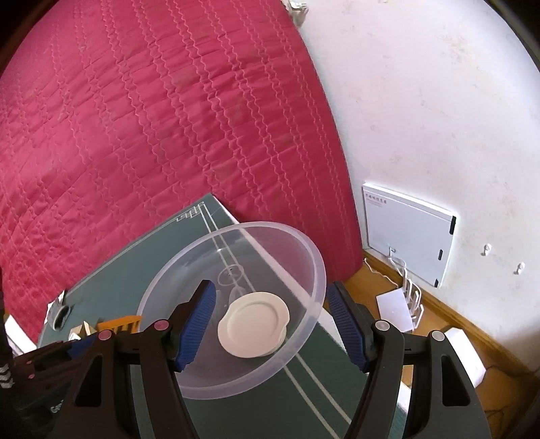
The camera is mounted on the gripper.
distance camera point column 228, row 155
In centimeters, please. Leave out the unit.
56.7
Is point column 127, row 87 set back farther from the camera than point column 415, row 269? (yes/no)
no
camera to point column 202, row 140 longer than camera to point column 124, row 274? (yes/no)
yes
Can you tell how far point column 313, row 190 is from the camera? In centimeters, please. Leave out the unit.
71.6
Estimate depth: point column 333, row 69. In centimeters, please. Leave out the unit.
53.0
